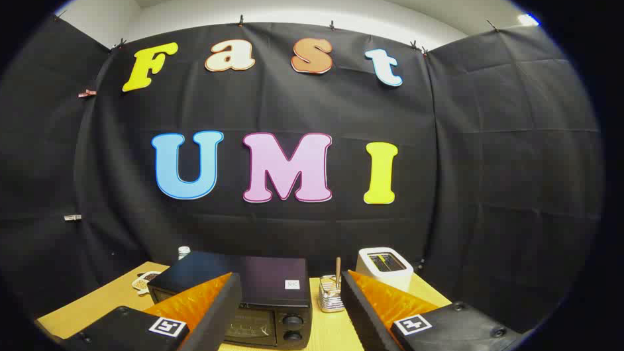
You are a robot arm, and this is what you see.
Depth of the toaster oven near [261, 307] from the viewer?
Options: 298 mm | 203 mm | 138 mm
298 mm
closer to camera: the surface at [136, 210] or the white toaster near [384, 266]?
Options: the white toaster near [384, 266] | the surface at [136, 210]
the white toaster near [384, 266]
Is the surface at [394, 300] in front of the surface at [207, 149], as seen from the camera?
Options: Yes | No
Yes
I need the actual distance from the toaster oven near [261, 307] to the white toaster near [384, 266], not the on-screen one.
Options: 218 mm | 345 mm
345 mm
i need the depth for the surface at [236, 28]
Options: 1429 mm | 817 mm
817 mm
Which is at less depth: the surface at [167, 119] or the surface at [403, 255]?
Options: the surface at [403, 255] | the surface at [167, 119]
the surface at [167, 119]
